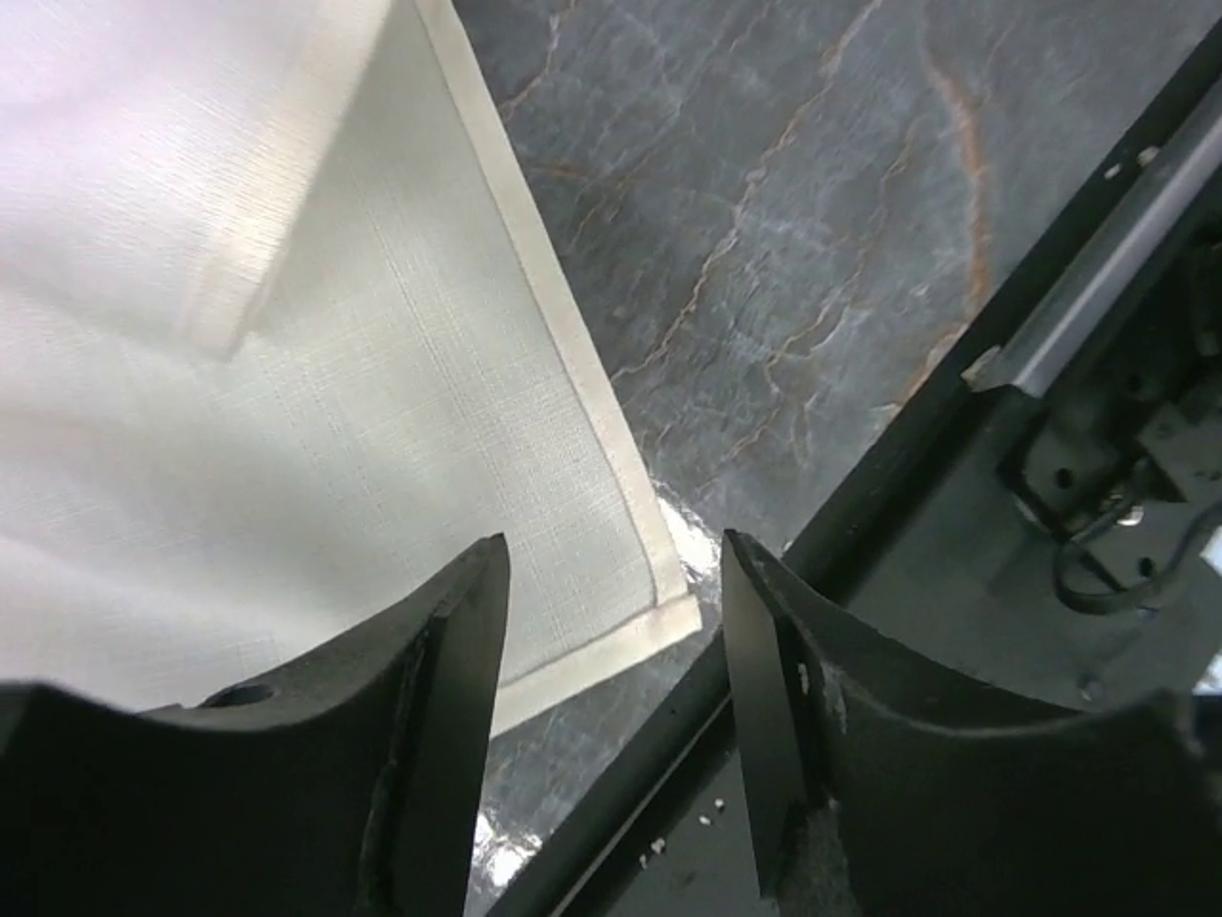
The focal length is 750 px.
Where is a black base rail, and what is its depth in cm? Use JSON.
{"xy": [1070, 325], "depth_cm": 23.1}
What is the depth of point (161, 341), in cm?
17.3
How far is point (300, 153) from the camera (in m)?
0.155
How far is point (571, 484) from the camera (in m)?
0.195
